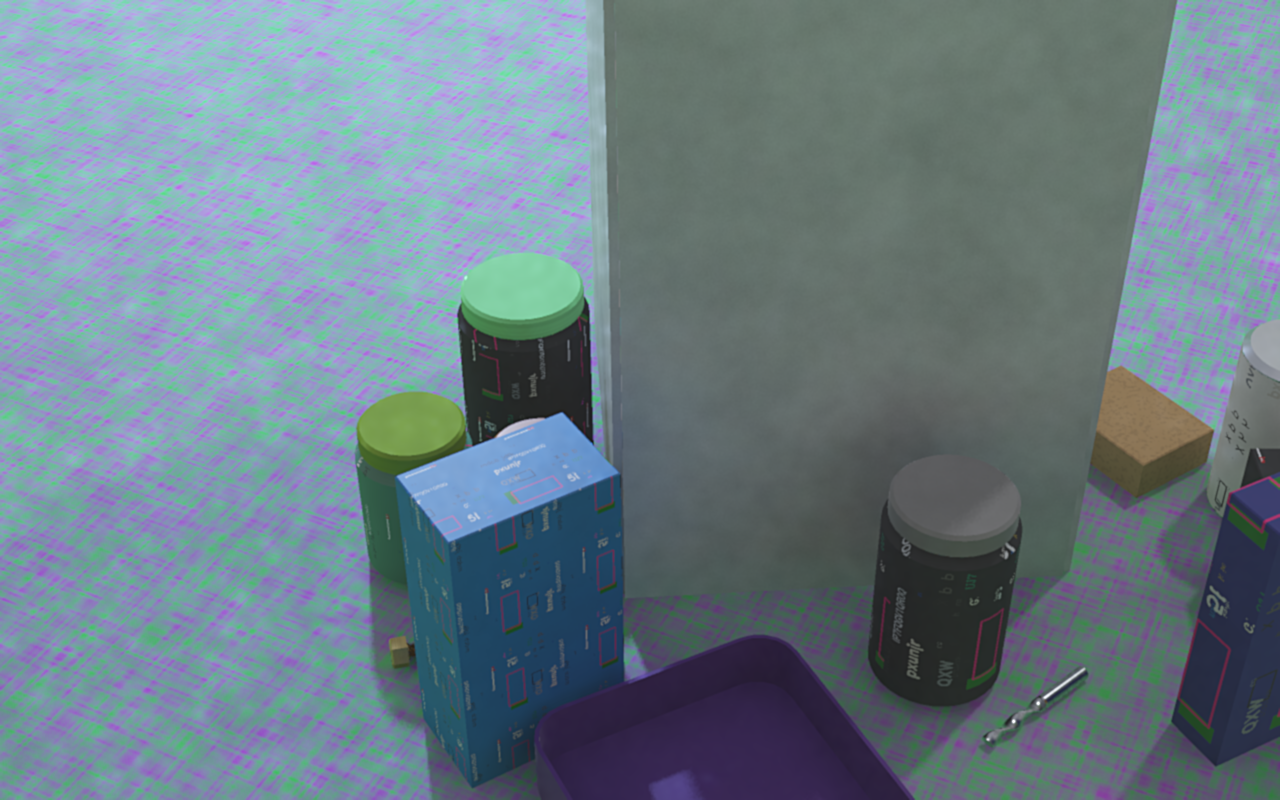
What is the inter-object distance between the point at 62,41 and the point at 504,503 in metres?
0.959

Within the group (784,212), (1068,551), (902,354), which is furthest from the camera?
(1068,551)

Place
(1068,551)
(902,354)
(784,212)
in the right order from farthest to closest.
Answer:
(1068,551)
(902,354)
(784,212)

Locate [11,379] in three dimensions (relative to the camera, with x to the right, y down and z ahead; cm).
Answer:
(-43.0, -1.4, 125.6)

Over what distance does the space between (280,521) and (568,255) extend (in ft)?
1.113

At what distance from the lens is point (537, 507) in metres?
0.883

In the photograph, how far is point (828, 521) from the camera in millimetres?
1058

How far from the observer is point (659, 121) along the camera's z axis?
0.888 meters

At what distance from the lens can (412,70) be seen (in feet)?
5.243

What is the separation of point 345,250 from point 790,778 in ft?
1.944

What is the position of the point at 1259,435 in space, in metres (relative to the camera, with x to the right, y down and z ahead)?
(0.364, 0.021, 1.079)

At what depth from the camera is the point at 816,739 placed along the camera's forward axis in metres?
0.995

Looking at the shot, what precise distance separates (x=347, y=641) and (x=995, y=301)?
1.358ft

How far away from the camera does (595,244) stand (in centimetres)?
117.7

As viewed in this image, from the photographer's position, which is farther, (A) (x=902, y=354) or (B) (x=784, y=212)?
(A) (x=902, y=354)

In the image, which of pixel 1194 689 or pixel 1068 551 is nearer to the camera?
pixel 1194 689

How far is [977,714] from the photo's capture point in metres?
1.012

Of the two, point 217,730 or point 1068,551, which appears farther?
point 1068,551

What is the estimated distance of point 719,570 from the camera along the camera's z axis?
107.6 cm

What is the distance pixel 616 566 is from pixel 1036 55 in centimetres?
32.6

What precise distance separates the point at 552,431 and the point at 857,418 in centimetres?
18.4

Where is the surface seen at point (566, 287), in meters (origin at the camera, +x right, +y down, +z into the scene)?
(-0.044, -0.067, 1.102)

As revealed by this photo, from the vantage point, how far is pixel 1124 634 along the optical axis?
3.474 feet
